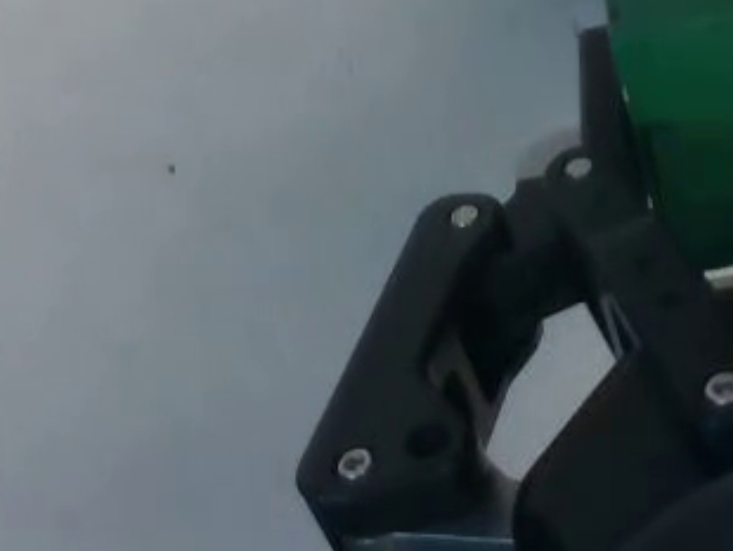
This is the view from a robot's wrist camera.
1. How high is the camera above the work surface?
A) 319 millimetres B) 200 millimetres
A)
